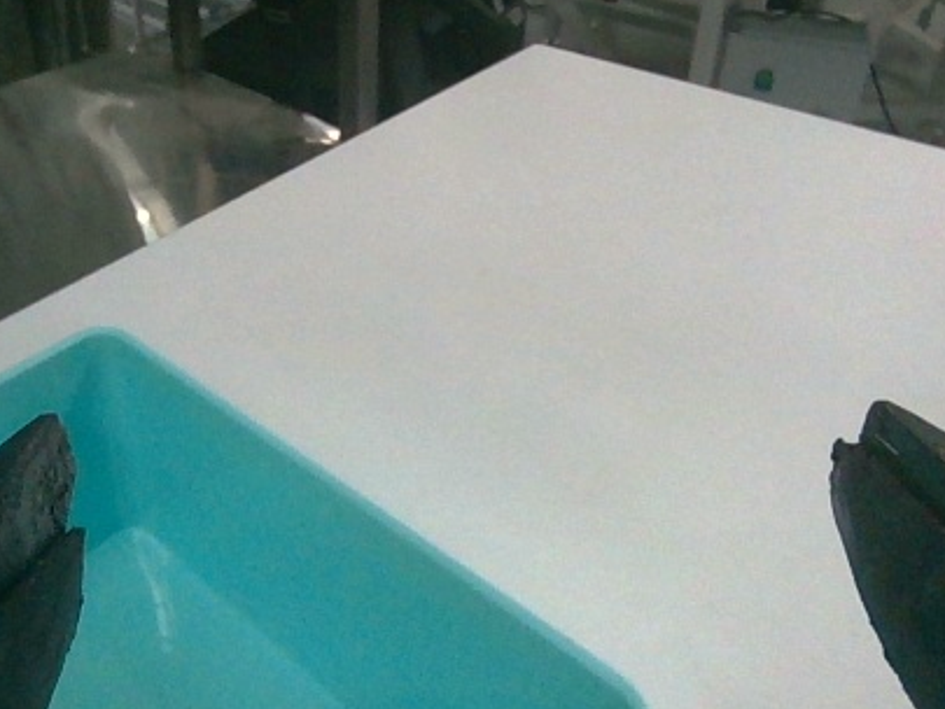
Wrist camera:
Laterally, the light teal smooth plastic tub at 199,614 lies away from the gripper tips by 7.9 centimeters to the left.
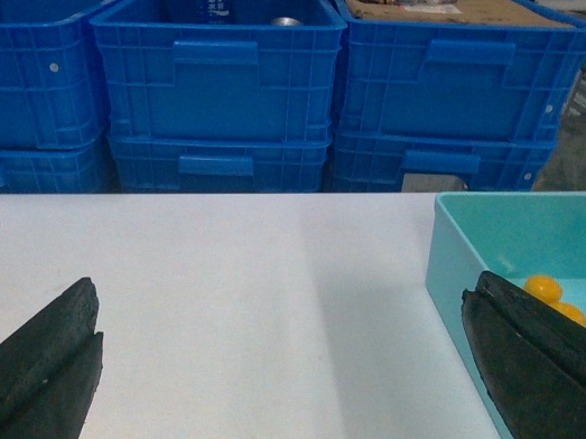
Laterally, the box at 455,249 lies away from the gripper tips by 16.3 centimeters to the right.
